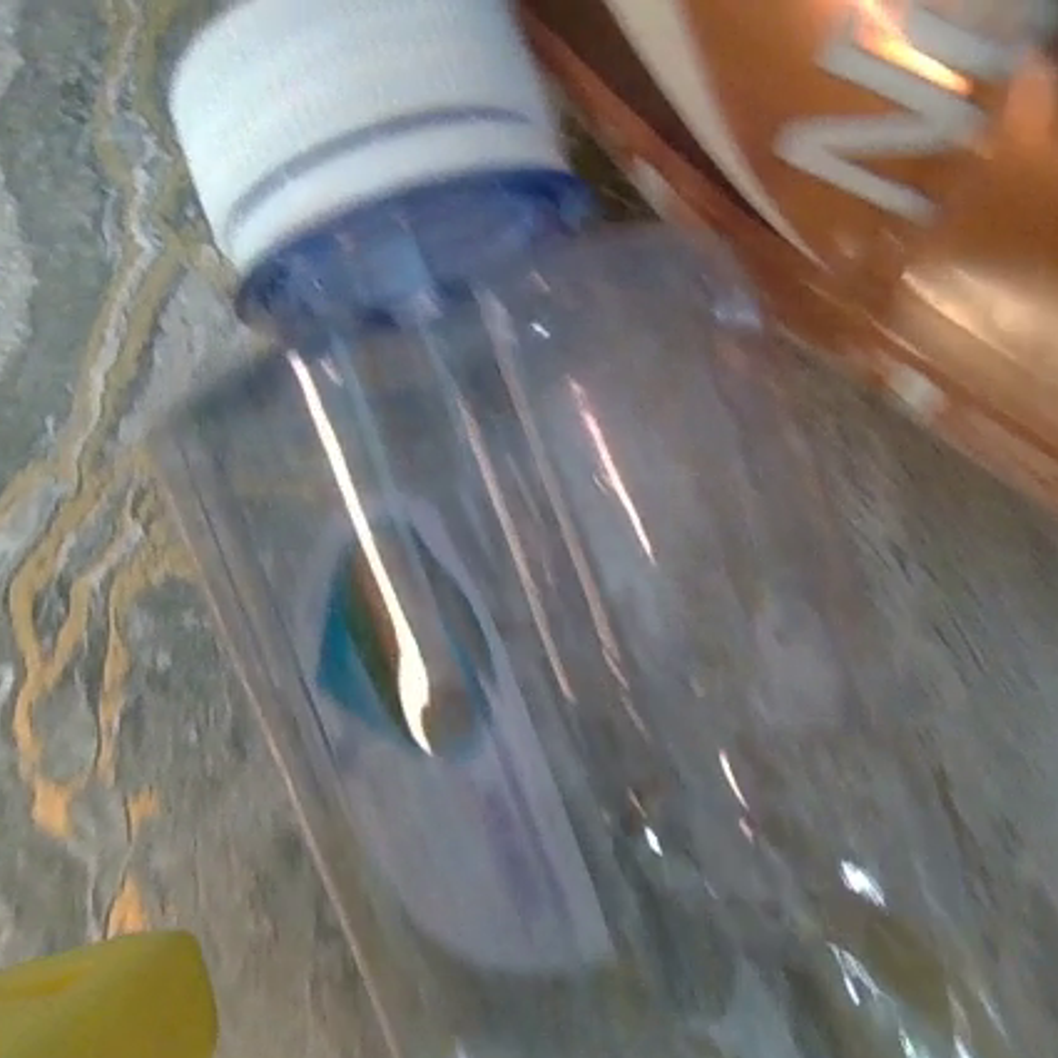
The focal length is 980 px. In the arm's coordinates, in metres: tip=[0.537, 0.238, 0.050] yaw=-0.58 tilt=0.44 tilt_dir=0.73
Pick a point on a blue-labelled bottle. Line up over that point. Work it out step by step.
Blue-labelled bottle: pixel (509, 536)
Spot straight below the gripper: (625, 878)
Offset right in the picture: about -0.014 m
Offset up in the picture: about 0.043 m
Picture right, in the arm's axes = (cos(yaw), sin(yaw)) = (cos(-0.58), sin(-0.58)) = (0.836, -0.548)
Picture up, in the arm's axes = (-sin(yaw), cos(yaw)) = (0.548, 0.836)
Move = offset right * picture right + offset up * picture up = -0.014 * (0.836, -0.548) + 0.043 * (0.548, 0.836) = (0.012, 0.044) m
New position = tip + move = (0.537, 0.238) + (0.012, 0.044) = (0.549, 0.282) m
Length of the move = sqrt(0.012^2 + 0.044^2) = 0.046 m
Lined up already (within 0.02 m)? 0.046 >= 0.02, so no
